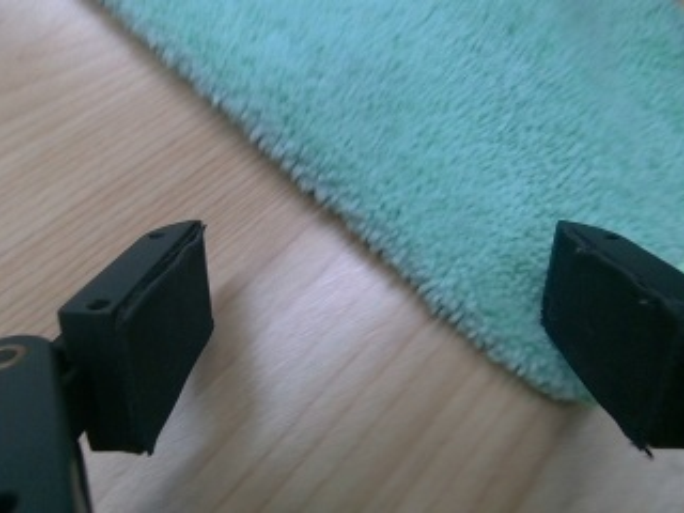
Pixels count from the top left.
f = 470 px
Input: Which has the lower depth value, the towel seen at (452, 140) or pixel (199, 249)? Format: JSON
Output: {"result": "pixel (199, 249)"}
